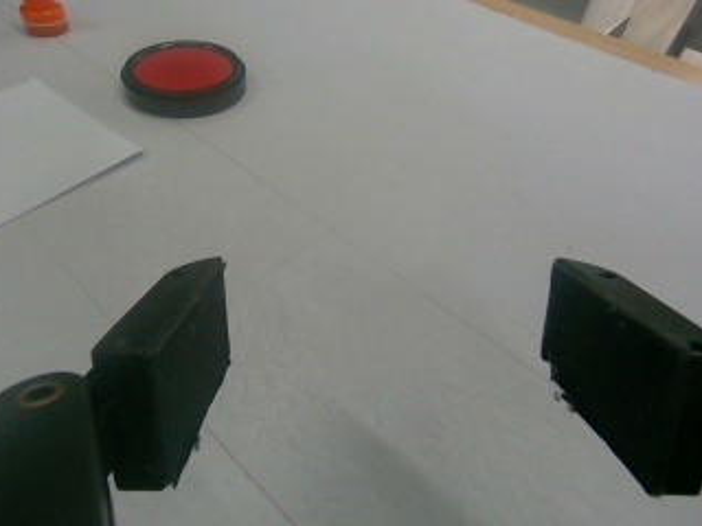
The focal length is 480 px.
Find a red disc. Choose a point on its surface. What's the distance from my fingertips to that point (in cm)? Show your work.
Where the fingertips would meet: at (381, 290), depth ≈ 11.2 cm
Red disc: at (178, 69), depth ≈ 27.2 cm
Forward = object depth − fingertip depth = 27.2 − 11.2 = 16.0 cm
Right of the fingertips ≈ -10.3 cm
Down from the fingertips ≈ -11.7 cm
Distance = √(forward² + right² + down²) = √(16.0² + (-10.3)² + (-11.7)²) = 22.3 cm
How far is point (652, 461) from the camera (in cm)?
7.1
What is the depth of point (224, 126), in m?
0.256
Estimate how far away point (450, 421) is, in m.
0.153
